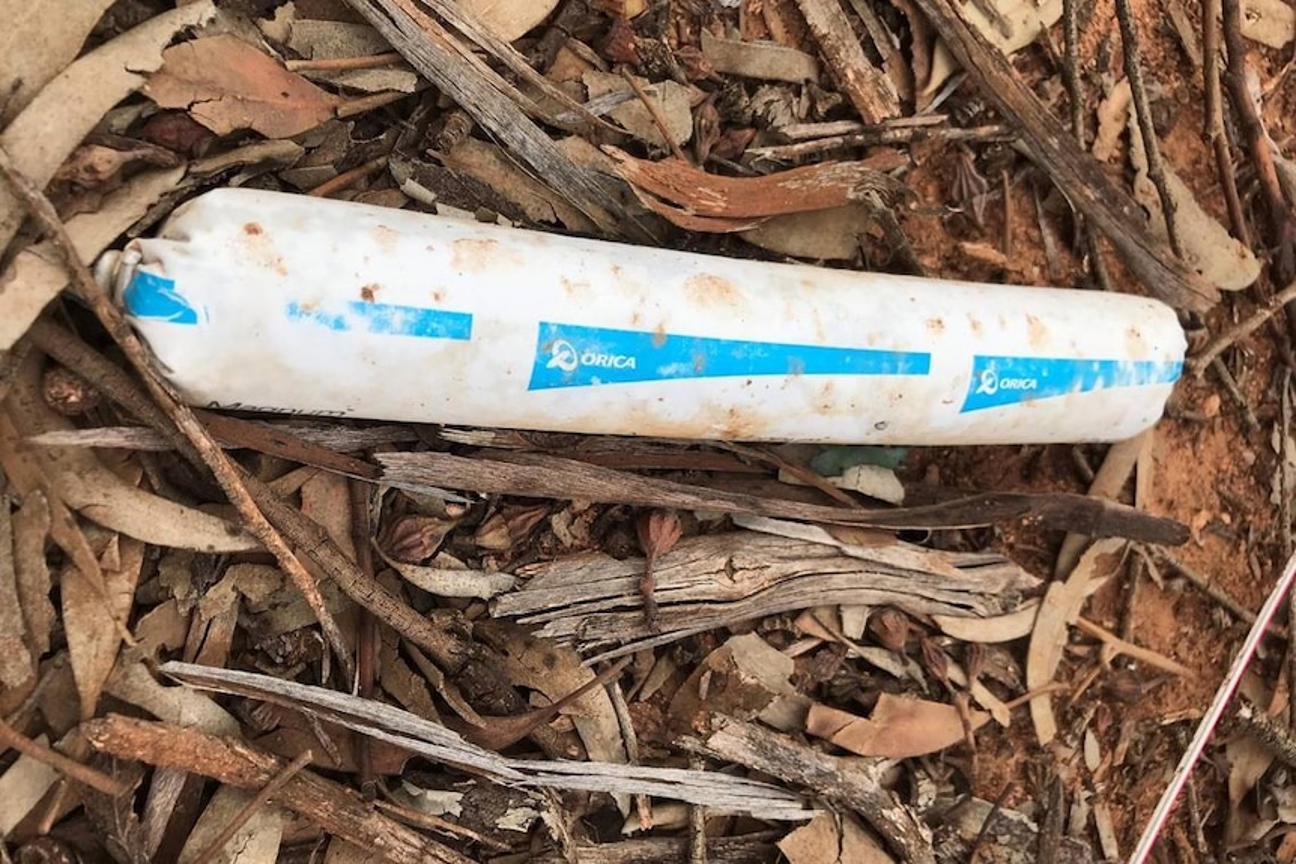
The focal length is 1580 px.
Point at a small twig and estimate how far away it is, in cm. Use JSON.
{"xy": [363, 627], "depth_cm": 50.9}
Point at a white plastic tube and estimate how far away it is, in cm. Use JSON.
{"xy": [621, 332], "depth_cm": 48.2}
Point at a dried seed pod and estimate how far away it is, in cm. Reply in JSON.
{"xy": [418, 535], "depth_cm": 50.9}
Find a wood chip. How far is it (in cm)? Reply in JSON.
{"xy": [758, 59], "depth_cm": 56.2}
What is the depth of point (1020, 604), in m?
0.603
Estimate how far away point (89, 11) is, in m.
0.463
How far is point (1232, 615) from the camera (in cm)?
64.8
